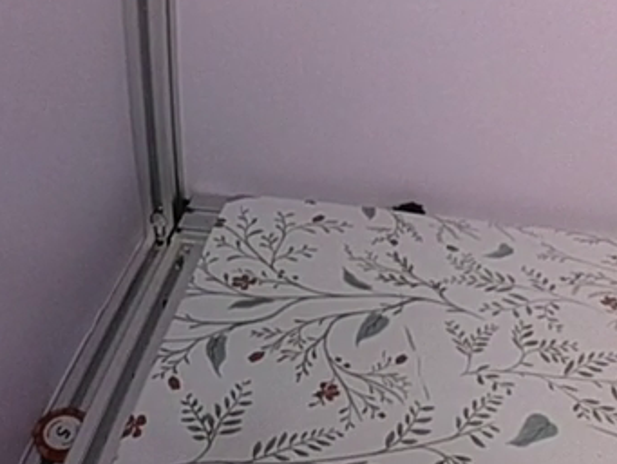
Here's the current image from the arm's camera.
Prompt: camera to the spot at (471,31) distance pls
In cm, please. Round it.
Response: 43 centimetres

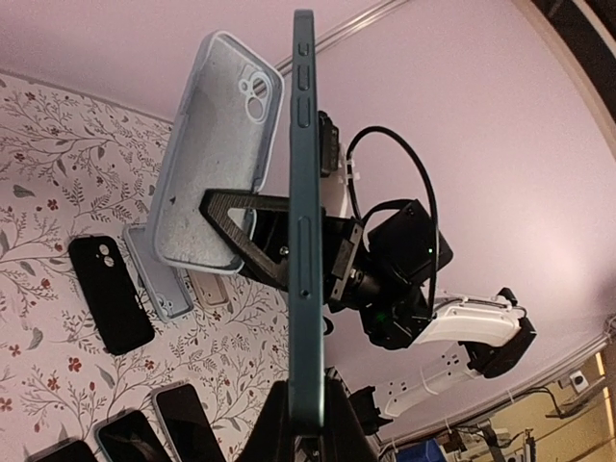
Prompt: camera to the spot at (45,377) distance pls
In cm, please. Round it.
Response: 23 centimetres

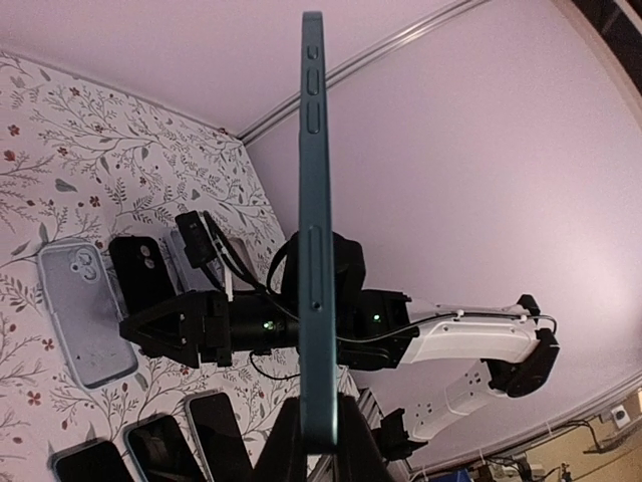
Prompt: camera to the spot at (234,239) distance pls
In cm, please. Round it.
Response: 61 centimetres

